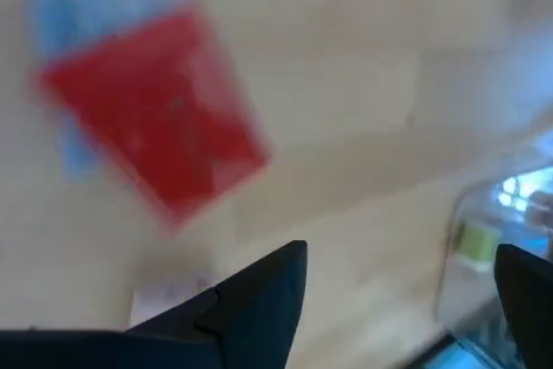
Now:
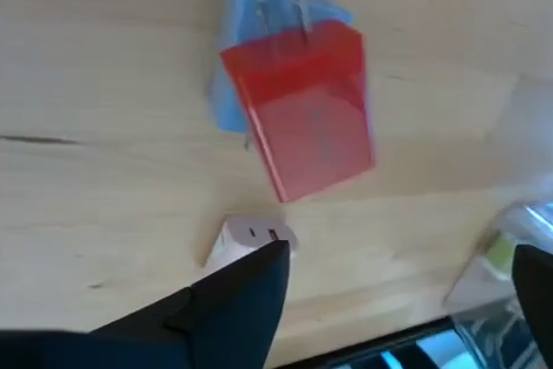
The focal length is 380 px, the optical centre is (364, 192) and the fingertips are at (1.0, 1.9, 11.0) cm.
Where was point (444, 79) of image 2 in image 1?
[337, 70]
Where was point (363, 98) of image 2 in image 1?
[218, 73]
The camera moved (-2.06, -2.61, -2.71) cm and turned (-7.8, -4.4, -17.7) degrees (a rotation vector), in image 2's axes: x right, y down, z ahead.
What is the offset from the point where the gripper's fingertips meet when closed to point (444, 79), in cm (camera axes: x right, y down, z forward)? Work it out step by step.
Match in image 1: (337, 70)
Lens distortion: small
Without the rotation = (337, 70) rotated by (7.8, 4.4, 17.7) degrees = (414, 12)
Parallax in y = 12 - 79 = -67 px
Pixels from centre = 12 - 192 = -180 px
Depth = (focal length * move down - pixels from centre * move ahead) / parallax = (380 * (-2.61) - (-180) * (-2.71)) / (-67) = (-991.8 - 487.8) / (-67) = -1479.6 / (-67) = 22.1 cm
Right of the camera = (x - centre x) * depth / focal length = (444 - 364) * 22.1 / 380 = 4.7 cm
Down from the camera = (y - centre y) * depth / focal length = (79 - 192) * 22.1 / 380 = -6.6 cm
Offset = (right, down, depth) - fingertips = (4.7, -6.6, 22.1) - (1.0, 1.9, 11.0) = (3.7, -8.5, 11.1) cm
Between the fingers? no
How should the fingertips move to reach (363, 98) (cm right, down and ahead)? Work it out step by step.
Match in image 1: (218, 73)
Lens distortion: small
Without the rotation = (218, 73) rotated by (7.8, 4.4, 17.7) degrees = (295, -19)
Parallax in y = -19 - 98 = -117 px
Pixels from centre = -19 - 192 = -211 px
Depth = (focal length * move down - pixels from centre * move ahead) / parallax = (380 * (-2.61) - (-211) * (-2.71)) / (-117) = (-991.8 - 571.81) / (-117) = -1563.61 / (-117) = 13.4 cm
Right of the camera = (x - centre x) * depth / focal length = (363 - 364) * 13.4 / 380 = 0.0 cm
Down from the camera = (y - centre y) * depth / focal length = (98 - 192) * 13.4 / 380 = -3.3 cm
Offset = (right, down, depth) - fingertips = (0.0, -3.3, 13.4) - (1.0, 1.9, 11.0) = (-1.0, -5.2, 2.4) cm
Between the fingers? no
